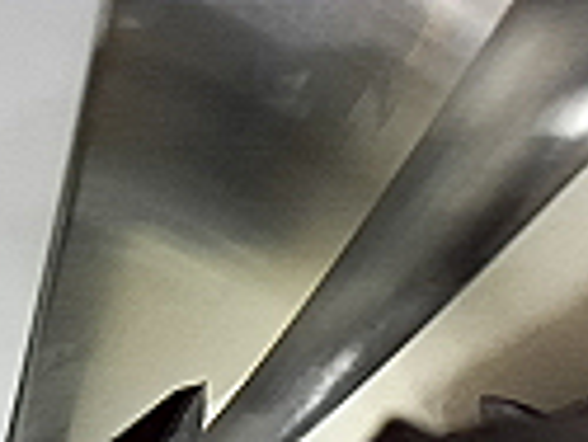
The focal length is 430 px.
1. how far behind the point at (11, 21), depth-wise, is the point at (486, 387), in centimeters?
roughly 79.2 cm
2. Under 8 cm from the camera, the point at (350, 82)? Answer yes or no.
no
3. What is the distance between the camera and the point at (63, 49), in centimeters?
roughly 11.1 cm
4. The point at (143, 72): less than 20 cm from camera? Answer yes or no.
yes
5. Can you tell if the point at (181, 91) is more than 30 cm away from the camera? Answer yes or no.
no
